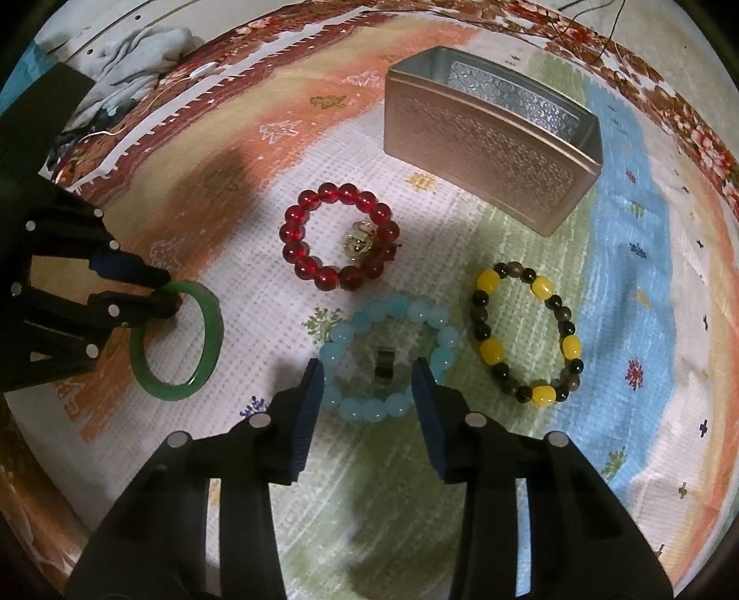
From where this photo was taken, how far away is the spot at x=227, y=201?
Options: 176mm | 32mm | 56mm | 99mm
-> 176mm
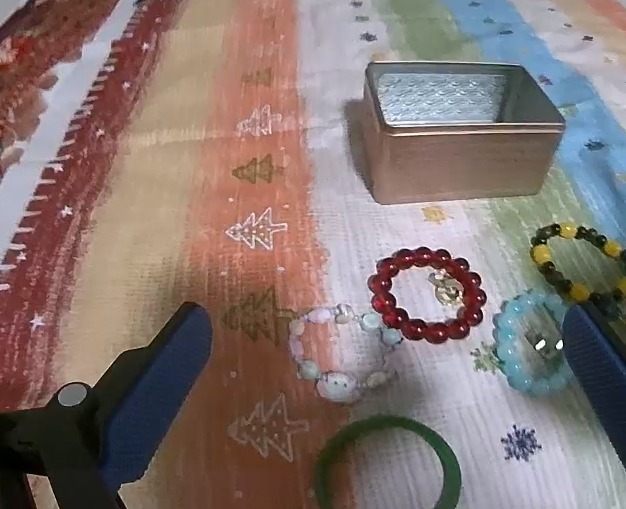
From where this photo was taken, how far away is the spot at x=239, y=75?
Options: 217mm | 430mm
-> 430mm
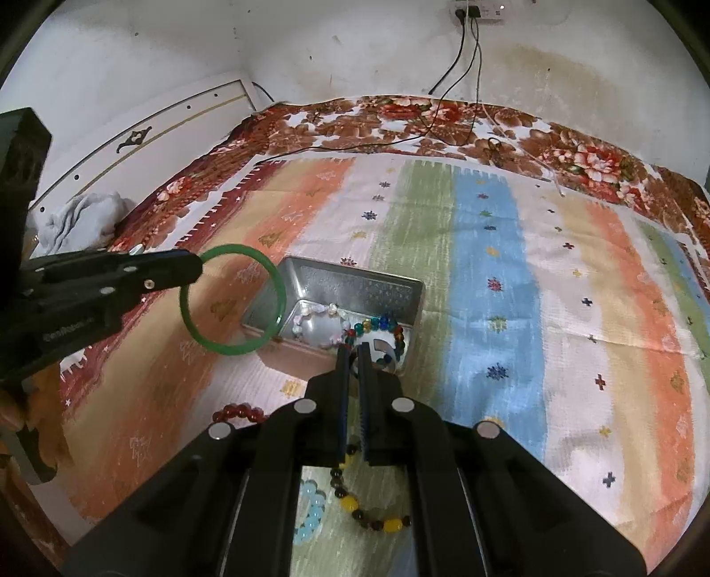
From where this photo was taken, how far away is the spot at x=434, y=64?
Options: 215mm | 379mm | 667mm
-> 667mm
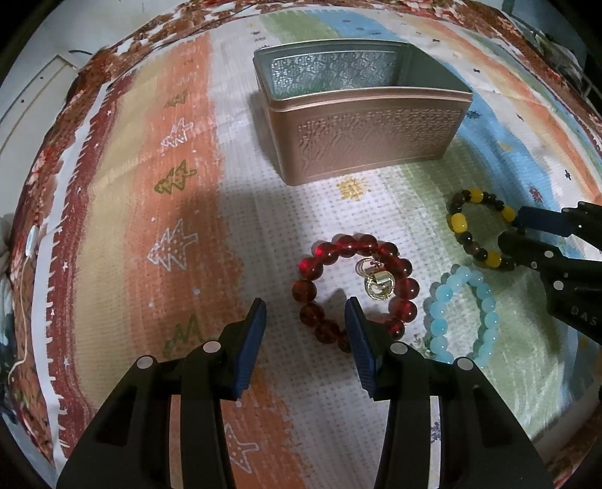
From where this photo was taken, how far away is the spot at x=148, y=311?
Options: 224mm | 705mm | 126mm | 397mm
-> 126mm
